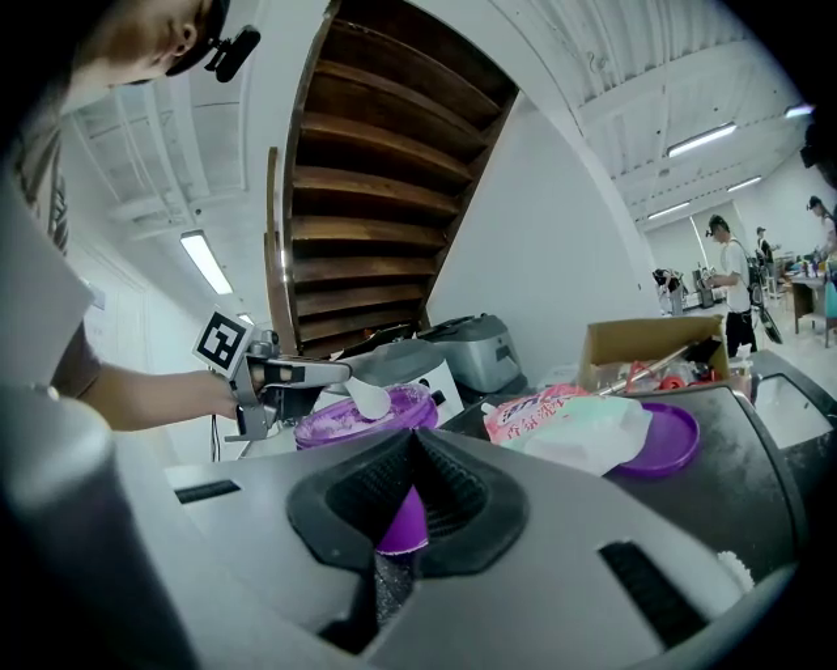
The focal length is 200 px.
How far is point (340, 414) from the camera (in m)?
0.269
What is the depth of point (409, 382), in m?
0.600
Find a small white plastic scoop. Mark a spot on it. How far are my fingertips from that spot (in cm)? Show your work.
Where the fingertips would meet: at (408, 424), depth ≈ 10.7 cm
Small white plastic scoop: at (364, 398), depth ≈ 26.2 cm
Forward = object depth - fingertip depth = 26.2 - 10.7 = 15.5 cm
Right of the fingertips ≈ -7.2 cm
Down from the fingertips ≈ 4.0 cm
Straight-line distance = √(forward² + right² + down²) = √(15.5² + (-7.2)² + 4.0²) = 17.6 cm
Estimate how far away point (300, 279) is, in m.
1.092
